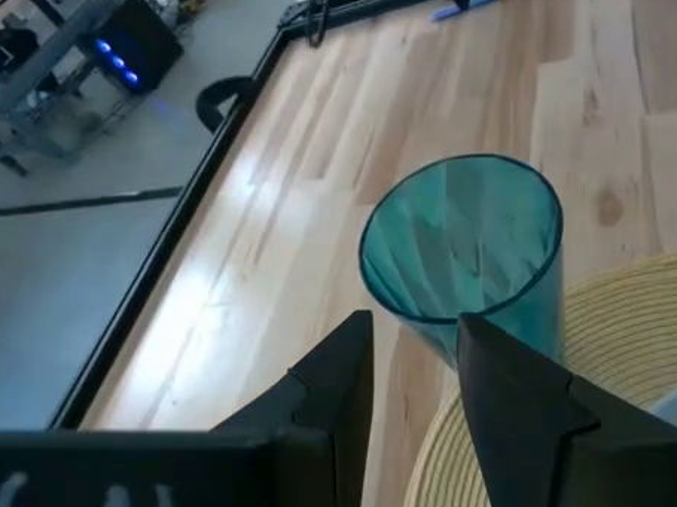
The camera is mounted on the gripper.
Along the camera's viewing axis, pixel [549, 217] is 7.8 inches out.
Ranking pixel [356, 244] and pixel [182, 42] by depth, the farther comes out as pixel [182, 42].
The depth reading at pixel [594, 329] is 12.2 inches.
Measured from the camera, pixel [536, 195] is 8.1 inches away.
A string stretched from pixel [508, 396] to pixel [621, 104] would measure 17.3 inches.
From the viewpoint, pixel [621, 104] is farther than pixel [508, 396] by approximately 13.3 inches.
